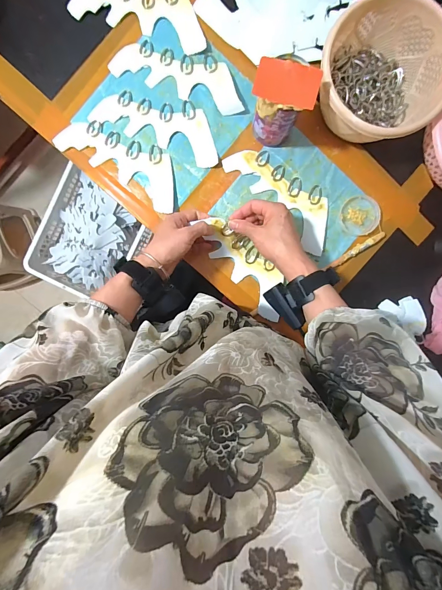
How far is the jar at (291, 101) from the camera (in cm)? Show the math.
Edges: (281, 56), (281, 144)
Real span ~ 12.6 cm
Span in the image = 144 - 56 = 88 px
Focal length ~ 290 px
Depth = focal length * real span / span in the image = 290 * 12.6 / 88 = 41.5 cm
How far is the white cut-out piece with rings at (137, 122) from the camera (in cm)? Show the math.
Edges: (93, 108), (218, 161)
Real span ~ 22.2 cm
Span in the image = sqrt((218 - 93)**2 + (161 - 108)**2) = 136 px
Depth = focal length * real span / span in the image = 290 * 22.2 / 136 = 47.3 cm
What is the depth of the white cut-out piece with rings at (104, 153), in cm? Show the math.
Edges: (57, 135), (174, 209)
Real span ~ 22.8 cm
Span in the image = sqrt((174 - 57)**2 + (209 - 135)**2) = 138 px
Depth = focal length * real span / span in the image = 290 * 22.8 / 138 = 47.9 cm
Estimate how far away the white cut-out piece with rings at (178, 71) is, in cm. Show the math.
Edges: (110, 61), (245, 110)
Real span ~ 22.9 cm
Span in the image = sqrt((245 - 110)**2 + (110 - 61)**2) = 144 px
Depth = focal length * real span / span in the image = 290 * 22.9 / 144 = 46.1 cm
